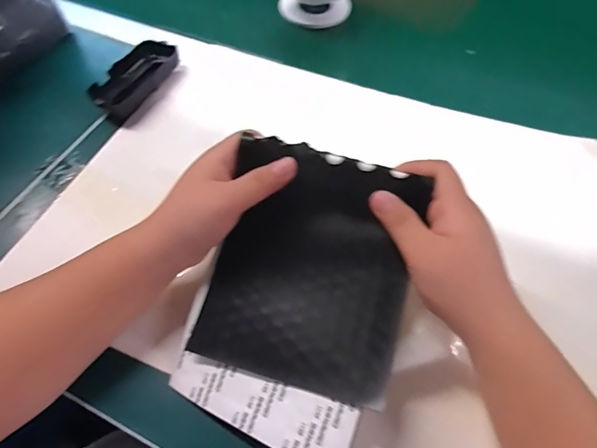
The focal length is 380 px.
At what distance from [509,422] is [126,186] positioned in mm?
373

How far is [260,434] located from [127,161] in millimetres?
288

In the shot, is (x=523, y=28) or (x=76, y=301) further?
(x=523, y=28)

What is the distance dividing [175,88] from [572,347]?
45.5cm

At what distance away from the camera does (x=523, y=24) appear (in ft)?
2.170

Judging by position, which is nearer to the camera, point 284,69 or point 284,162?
point 284,162

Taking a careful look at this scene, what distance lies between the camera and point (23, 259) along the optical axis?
33.3cm

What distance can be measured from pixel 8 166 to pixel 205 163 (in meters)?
0.246

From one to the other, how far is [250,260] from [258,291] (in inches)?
0.88

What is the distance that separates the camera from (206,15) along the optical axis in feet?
3.784

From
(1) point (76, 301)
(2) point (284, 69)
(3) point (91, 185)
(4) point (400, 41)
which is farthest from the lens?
(4) point (400, 41)

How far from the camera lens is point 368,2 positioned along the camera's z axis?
60.2cm

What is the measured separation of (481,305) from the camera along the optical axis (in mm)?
220

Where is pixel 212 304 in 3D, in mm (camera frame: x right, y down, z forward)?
(-61, 57, 267)

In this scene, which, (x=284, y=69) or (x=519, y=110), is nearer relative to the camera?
(x=284, y=69)

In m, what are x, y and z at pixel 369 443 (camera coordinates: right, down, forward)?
(0.047, 0.146, 0.252)

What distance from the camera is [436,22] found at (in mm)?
655

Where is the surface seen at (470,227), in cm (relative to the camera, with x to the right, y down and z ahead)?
(10.2, 0.2, 22.6)

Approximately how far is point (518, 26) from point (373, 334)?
677 millimetres

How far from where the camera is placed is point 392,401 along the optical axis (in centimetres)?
26.1

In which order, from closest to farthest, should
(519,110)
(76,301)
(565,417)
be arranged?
(565,417) < (76,301) < (519,110)

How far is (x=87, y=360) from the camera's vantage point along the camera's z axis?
26.5cm

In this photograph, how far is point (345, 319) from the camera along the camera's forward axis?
0.832ft
